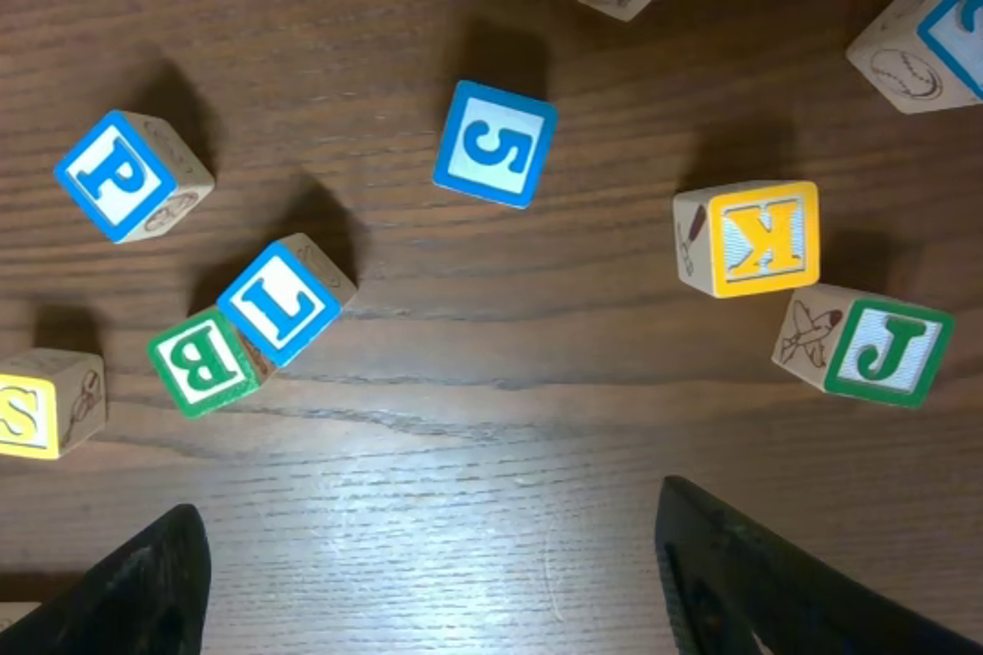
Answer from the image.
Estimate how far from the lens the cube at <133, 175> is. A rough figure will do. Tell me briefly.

Approximately 179 mm.

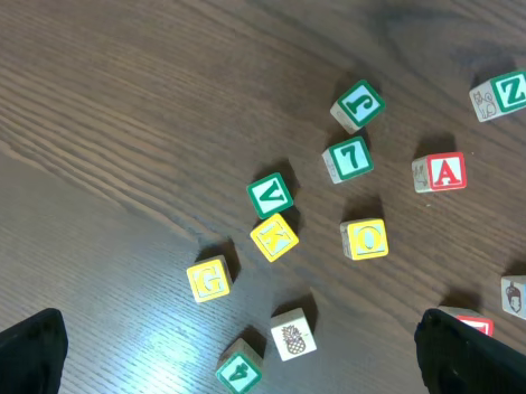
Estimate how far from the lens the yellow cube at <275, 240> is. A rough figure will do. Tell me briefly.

Approximately 299 mm.

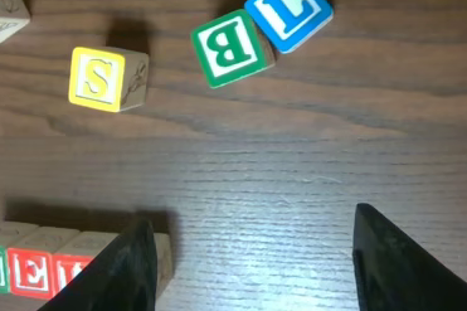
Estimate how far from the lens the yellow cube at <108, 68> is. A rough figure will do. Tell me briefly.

Approximately 208 mm.

